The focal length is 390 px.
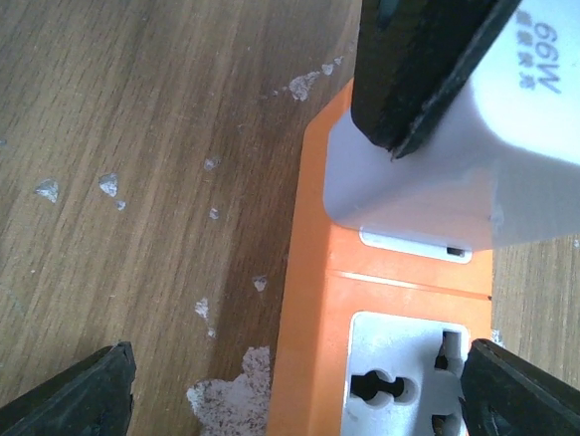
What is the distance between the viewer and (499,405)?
73mm

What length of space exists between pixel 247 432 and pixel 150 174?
0.078 m

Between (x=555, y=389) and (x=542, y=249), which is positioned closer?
(x=555, y=389)

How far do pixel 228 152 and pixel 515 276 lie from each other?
0.114 metres

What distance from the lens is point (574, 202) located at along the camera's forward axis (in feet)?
0.200

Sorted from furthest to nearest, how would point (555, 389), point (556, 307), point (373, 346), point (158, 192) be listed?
point (556, 307)
point (158, 192)
point (373, 346)
point (555, 389)

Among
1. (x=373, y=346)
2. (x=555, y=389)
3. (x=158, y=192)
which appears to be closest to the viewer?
(x=555, y=389)

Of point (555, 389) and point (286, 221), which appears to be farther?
point (286, 221)

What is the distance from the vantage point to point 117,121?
11.4 centimetres

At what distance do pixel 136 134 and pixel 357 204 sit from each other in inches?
2.81

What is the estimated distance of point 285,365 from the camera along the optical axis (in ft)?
0.339

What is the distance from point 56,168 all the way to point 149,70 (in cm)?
4.0

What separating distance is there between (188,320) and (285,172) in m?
0.053

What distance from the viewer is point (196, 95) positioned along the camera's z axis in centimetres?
12.2

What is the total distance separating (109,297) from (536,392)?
0.099m

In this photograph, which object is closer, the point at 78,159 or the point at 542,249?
the point at 78,159

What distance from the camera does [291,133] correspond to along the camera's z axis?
0.423ft

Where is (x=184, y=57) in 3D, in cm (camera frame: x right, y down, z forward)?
(-3.3, -5.0, 12.3)

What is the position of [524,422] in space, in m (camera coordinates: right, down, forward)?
(0.041, 0.036, 0.066)

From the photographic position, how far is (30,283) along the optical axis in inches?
3.91

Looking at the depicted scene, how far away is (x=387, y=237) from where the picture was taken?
0.096m

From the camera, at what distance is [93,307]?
0.103 m

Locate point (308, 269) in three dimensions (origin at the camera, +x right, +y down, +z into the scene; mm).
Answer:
(5, 13, 100)
